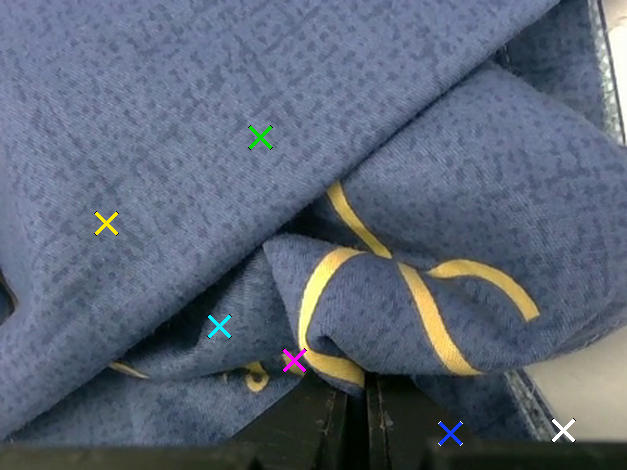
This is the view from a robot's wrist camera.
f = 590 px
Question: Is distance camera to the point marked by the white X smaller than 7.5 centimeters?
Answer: No

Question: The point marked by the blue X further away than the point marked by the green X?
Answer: No

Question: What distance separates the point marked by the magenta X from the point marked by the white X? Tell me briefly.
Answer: Around 6.2 centimeters.

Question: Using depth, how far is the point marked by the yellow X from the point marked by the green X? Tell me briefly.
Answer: approx 3.9 centimeters

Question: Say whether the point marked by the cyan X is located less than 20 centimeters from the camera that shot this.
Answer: Yes

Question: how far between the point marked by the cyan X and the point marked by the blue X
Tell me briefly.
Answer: Around 6.5 centimeters, point to point.

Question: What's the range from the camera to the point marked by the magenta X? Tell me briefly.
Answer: Approximately 13.0 centimeters.

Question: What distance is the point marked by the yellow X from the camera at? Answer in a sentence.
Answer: I'd estimate 13.2 centimeters.

